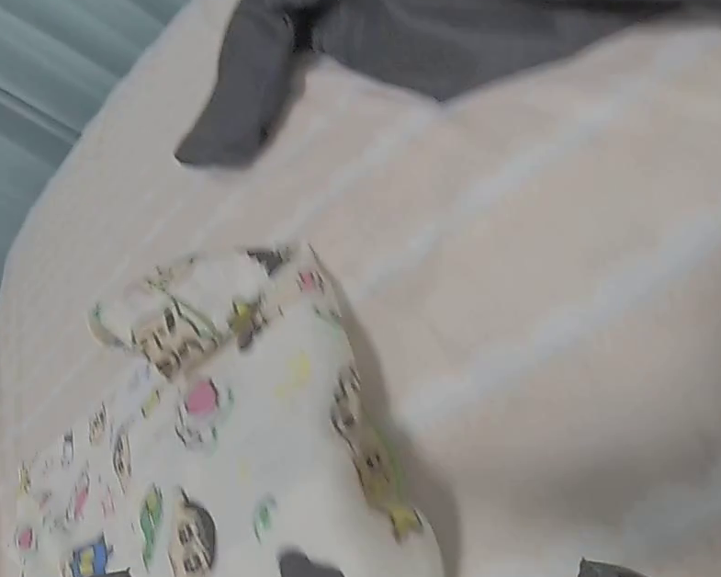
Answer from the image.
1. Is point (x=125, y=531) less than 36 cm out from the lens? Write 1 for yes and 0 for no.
1
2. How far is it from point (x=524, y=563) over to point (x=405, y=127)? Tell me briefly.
The distance from point (x=524, y=563) to point (x=405, y=127) is 23.0 cm.
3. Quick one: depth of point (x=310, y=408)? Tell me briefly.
Seen from the camera, point (x=310, y=408) lies at a depth of 18.5 cm.
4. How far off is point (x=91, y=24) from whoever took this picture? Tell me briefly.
The distance from the camera to point (x=91, y=24) is 109.5 cm.
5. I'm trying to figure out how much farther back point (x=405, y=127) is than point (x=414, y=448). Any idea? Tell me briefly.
In this image, point (x=405, y=127) is behind point (x=414, y=448) by roughly 8.9 cm.
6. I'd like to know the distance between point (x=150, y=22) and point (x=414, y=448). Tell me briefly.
Measured point to point, point (x=150, y=22) and point (x=414, y=448) are 139.3 cm apart.
